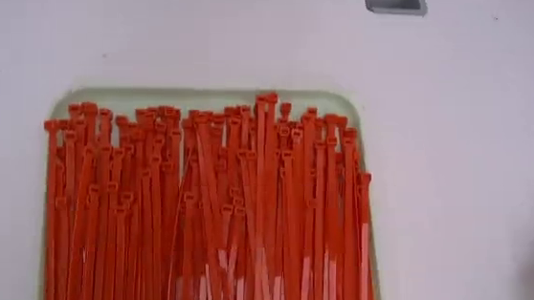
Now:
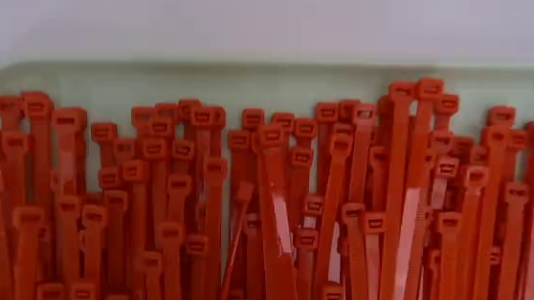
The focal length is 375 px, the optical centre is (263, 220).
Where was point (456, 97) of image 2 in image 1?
[289, 104]
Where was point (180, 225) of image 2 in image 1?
[159, 157]
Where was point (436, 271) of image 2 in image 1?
[284, 178]
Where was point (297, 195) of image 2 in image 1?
[215, 146]
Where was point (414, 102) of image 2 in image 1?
[267, 104]
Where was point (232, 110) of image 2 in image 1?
[184, 110]
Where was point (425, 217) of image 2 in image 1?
[276, 154]
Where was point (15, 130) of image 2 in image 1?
[79, 118]
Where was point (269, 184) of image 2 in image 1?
[201, 140]
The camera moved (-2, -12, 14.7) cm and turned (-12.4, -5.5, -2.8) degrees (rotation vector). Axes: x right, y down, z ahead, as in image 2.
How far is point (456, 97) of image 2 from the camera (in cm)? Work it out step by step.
Match in image 1: (289, 104)
Lens distortion: small
Without the rotation = (289, 104) rotated by (12.4, 5.5, 2.8) degrees = (339, 7)
Disparity in x = 339 − 456 = -117 px
Pixels from centre = 339 − 263 = 76 px
Depth = (focal length × move right − pixels from centre × move ahead) / disparity = (375 × (-2) − 76 × 14.7) / (-117) = (-750 − 1117.2) / (-117) = -1867.2 / (-117) = 16.0 cm
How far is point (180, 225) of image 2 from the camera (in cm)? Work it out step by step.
Match in image 1: (159, 157)
Lens distortion: small
Without the rotation = (159, 157) rotated by (12.4, 5.5, 2.8) degrees = (197, 67)
Disparity in y = 67 − 225 = -158 px
Pixels from centre = 67 − 220 = -153 px
Depth = (focal length × move down − pixels from centre × move ahead) / disparity = (375 × (-12) − (-153) × 14.7) / (-158) = (-4500 − (-2249.1)) / (-158) = -2250.9 / (-158) = 14.2 cm
